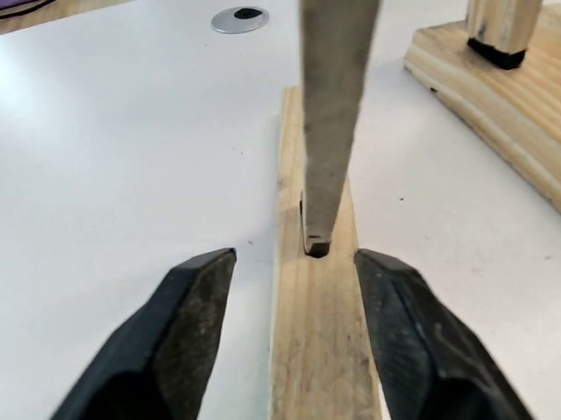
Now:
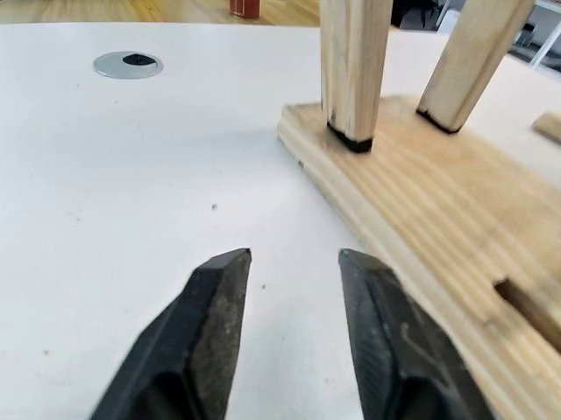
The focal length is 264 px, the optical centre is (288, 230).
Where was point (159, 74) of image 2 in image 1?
[267, 24]
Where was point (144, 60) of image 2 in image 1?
[252, 13]
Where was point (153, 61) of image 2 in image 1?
[260, 13]
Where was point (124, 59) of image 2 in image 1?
[235, 15]
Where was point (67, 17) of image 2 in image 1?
out of view
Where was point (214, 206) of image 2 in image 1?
hidden
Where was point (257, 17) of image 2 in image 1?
out of view
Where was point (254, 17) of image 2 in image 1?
out of view
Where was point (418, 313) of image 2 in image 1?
on the gripper
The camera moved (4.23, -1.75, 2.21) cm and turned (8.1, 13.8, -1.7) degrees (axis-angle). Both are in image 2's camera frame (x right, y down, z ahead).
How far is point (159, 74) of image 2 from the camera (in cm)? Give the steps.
Match in image 1: (267, 24)
Lens distortion: small
Corrected for the turn = (267, 24) rotated by (-8.1, -13.8, 1.7) degrees = (211, 70)
Shift in x = 211 − 159 = 52 px
Pixels from centre = 211 − 288 = -77 px
Depth = (focal length × move right − pixels from centre × move ahead) ÷ shift = (264 × 4.23 − (-77) × 2.21) ÷ 52 = (1116.72 − (-170.17)) ÷ 52 = 1286.89 ÷ 52 = 24.7 cm
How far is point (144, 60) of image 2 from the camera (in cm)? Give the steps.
Match in image 1: (252, 13)
Lens distortion: small
Corrected for the turn = (252, 13) rotated by (-8.1, -13.8, 1.7) degrees = (197, 58)
Shift in x = 197 − 144 = 53 px
Pixels from centre = 197 − 288 = -91 px
Depth = (focal length × move right − pixels from centre × move ahead) ÷ shift = (264 × 4.23 − (-91) × 2.21) ÷ 53 = (1116.72 − (-201.11)) ÷ 53 = 1317.83 ÷ 53 = 24.9 cm
